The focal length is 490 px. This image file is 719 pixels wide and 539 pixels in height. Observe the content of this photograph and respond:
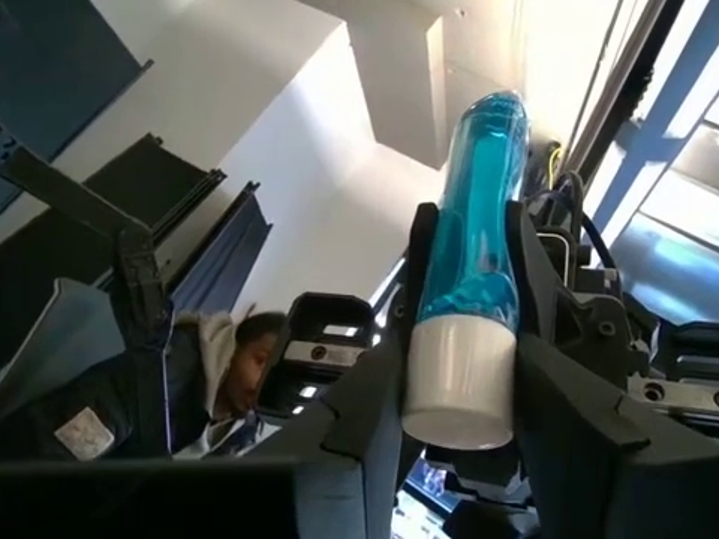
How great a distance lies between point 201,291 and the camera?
2.283 metres

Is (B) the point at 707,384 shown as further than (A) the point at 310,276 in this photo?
No

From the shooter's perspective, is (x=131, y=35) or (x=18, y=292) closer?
(x=18, y=292)

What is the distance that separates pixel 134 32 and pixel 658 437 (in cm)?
294.5

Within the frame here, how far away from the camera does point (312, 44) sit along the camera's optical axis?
258.5 centimetres

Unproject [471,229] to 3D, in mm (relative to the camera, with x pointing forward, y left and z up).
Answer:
(107, -25, 9)

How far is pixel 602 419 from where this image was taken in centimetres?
6.3

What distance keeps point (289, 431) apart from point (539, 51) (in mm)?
2669

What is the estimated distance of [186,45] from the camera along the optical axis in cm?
261.1

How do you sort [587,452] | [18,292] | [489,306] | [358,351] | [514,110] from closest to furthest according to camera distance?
[587,452] → [489,306] → [514,110] → [358,351] → [18,292]

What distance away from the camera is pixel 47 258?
220.5cm

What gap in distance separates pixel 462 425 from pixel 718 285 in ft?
11.004

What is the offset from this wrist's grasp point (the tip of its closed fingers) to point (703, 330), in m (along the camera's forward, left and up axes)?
(0.044, -0.093, -0.002)

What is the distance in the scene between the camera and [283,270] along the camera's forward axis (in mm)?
3143

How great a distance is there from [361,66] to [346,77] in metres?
0.137

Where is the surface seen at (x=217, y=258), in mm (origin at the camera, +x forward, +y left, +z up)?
(2349, 649, 52)

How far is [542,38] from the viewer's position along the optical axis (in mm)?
2256

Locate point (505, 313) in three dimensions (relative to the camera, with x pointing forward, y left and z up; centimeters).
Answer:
(9.5, -2.9, -0.9)

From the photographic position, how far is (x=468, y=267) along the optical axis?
0.099 metres

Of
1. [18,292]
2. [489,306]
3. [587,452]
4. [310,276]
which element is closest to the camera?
[587,452]

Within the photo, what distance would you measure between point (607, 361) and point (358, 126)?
3233 mm

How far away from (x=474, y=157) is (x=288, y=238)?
2.972 meters

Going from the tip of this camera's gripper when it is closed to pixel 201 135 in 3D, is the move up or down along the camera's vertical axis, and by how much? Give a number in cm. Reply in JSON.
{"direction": "up", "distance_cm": 65.8}

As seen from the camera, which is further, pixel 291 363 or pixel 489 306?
pixel 291 363

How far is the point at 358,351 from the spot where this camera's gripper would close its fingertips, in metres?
0.092

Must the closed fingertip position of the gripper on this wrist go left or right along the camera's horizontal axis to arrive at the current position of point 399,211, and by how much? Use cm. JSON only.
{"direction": "right", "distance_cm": 24.9}

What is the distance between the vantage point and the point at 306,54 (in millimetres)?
2560
